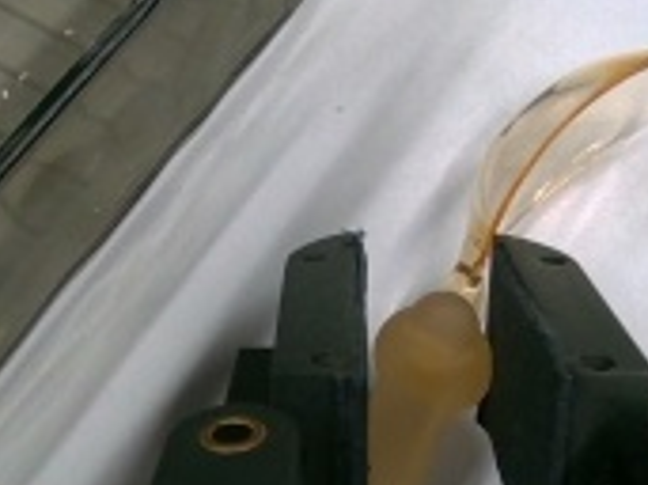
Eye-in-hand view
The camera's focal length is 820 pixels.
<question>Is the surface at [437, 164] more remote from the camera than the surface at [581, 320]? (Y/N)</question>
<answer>Y</answer>
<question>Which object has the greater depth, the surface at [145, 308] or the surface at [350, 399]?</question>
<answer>surface at [145, 308]</answer>
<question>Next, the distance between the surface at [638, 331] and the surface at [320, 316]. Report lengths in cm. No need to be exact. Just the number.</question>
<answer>6</answer>
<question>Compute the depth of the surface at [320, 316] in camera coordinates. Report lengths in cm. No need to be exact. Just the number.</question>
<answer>8</answer>
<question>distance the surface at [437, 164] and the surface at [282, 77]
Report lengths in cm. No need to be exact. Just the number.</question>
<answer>3</answer>
